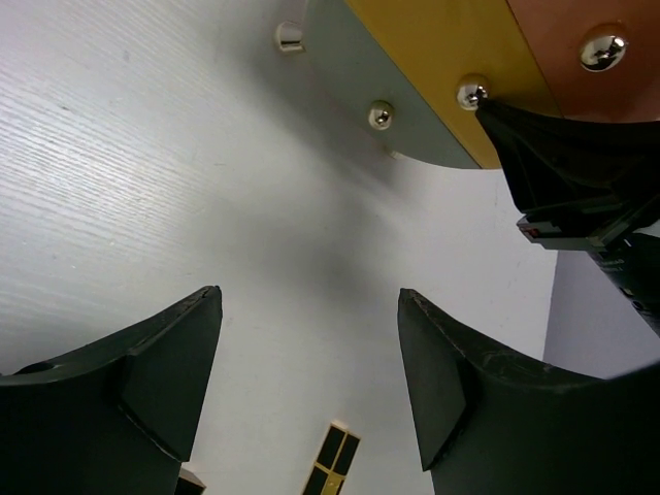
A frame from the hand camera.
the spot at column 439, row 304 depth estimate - 19.4 inches
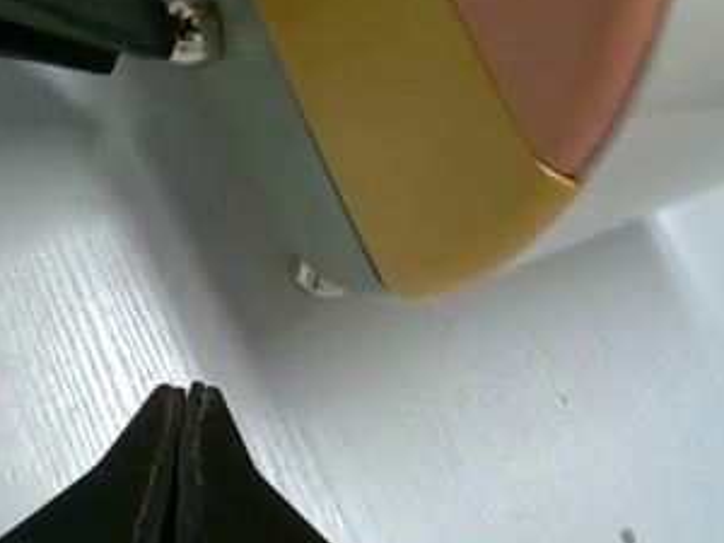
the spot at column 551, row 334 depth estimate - 15.0 inches
